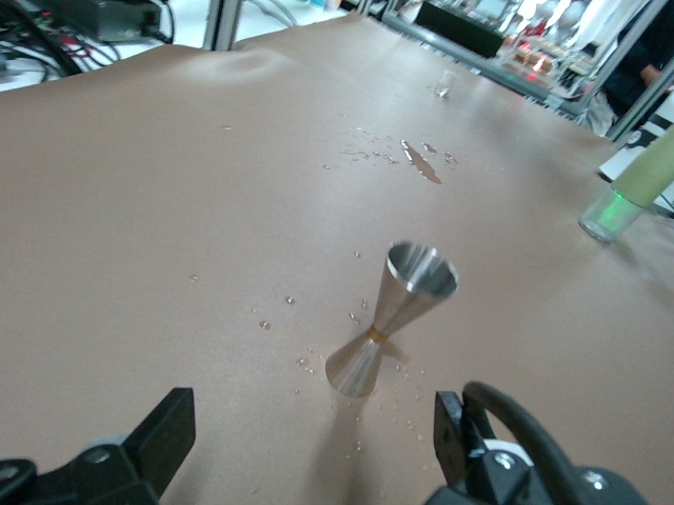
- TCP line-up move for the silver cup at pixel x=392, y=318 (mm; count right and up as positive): (+43, +16)
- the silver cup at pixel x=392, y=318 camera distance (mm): 256
